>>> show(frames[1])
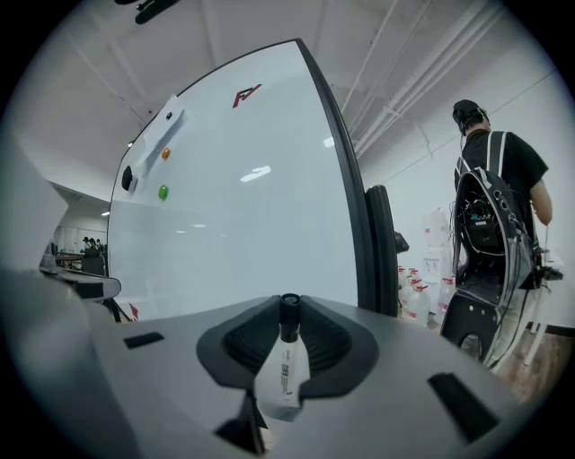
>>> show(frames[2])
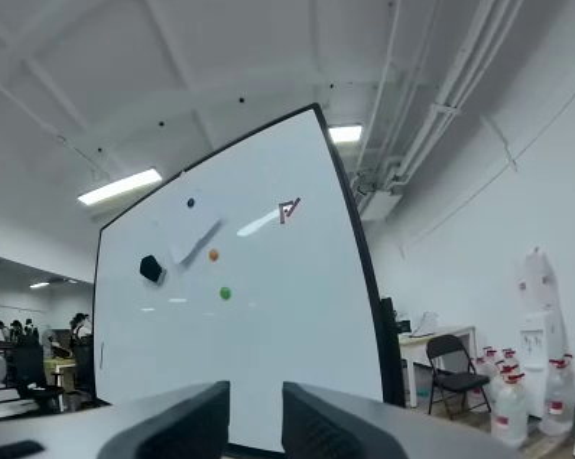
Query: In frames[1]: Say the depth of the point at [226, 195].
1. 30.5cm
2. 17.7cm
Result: 2
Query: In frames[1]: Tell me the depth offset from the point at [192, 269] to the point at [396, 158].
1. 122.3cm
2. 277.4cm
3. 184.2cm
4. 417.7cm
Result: 3
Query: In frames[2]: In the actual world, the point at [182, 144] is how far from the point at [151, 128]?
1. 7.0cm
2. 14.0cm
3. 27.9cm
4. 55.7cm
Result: 4
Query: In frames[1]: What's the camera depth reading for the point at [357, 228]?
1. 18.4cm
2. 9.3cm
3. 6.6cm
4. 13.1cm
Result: 4
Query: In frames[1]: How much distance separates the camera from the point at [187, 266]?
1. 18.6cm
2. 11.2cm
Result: 1
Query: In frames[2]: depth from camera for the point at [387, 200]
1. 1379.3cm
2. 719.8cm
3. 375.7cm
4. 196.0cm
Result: 3
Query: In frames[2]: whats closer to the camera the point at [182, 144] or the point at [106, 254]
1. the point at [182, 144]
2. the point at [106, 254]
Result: 2
